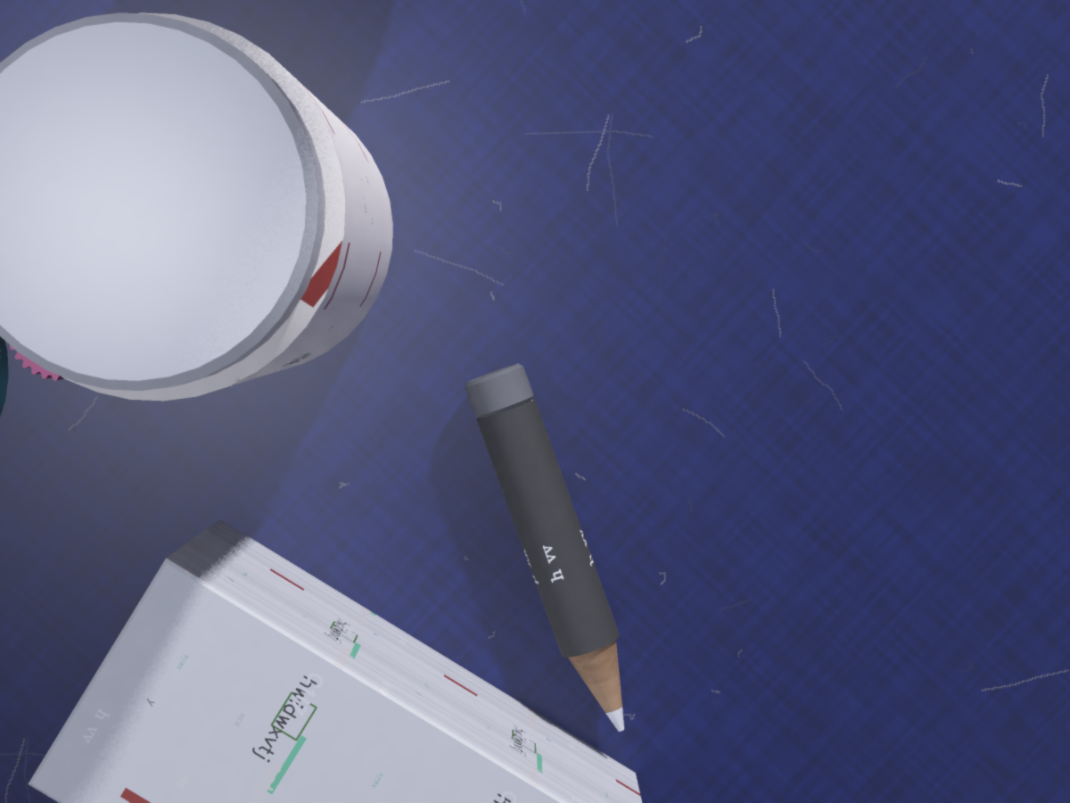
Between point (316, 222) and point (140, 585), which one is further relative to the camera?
point (140, 585)

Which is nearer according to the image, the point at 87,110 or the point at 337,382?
the point at 87,110

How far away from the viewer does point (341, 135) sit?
1.166 feet

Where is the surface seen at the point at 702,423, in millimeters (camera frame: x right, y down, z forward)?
(45, 6, 447)

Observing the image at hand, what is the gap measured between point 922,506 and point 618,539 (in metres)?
0.083

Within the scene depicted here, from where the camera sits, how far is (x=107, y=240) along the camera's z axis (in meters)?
0.302

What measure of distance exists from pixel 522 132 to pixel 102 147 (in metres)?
0.162

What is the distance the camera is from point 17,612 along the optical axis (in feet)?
1.473

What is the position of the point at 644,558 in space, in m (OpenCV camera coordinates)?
(0.030, 0.043, 0.449)

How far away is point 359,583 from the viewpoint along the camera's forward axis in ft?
1.473

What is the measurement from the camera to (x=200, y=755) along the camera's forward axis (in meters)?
0.383

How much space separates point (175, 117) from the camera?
0.986ft

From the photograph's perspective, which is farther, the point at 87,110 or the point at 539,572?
the point at 539,572

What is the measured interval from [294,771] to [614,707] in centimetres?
9.6

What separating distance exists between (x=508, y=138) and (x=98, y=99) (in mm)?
159

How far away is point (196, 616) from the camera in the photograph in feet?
1.249

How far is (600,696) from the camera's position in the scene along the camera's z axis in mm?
440

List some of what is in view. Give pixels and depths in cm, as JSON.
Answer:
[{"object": "marker", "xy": [549, 530], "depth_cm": 43.2}]
